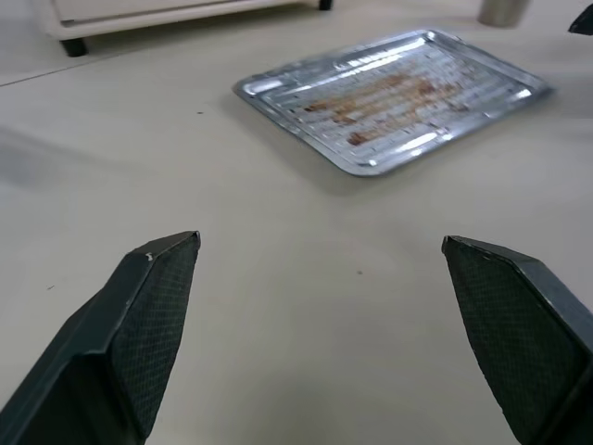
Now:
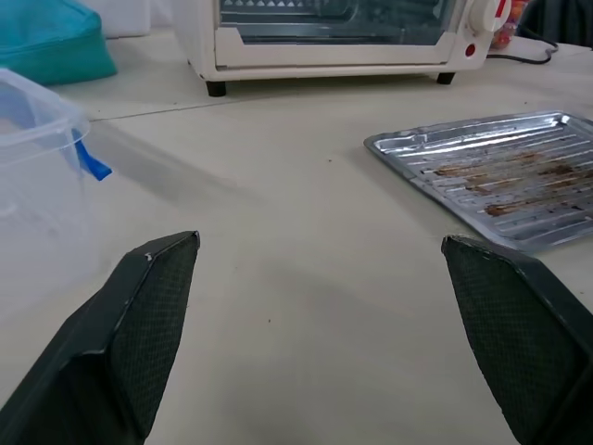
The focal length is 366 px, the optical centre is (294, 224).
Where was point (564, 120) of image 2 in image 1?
[431, 37]
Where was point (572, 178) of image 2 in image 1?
[432, 96]
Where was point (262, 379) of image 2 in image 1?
hidden
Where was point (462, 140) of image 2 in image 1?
[334, 71]
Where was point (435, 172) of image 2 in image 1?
[305, 109]
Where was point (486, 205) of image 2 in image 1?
[350, 135]
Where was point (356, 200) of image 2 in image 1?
[224, 151]
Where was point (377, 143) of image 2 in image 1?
[246, 87]
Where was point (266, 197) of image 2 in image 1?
[132, 164]
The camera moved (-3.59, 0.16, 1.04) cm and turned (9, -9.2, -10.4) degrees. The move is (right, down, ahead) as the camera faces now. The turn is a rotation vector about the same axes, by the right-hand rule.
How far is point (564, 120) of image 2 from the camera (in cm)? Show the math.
Match in image 1: (431, 37)
Lens distortion: too large to triangulate
Depth by eye ~ 33.0 cm
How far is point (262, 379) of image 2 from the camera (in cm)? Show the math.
Match in image 1: hidden, so can't triangulate
Depth by eye ~ 11.6 cm
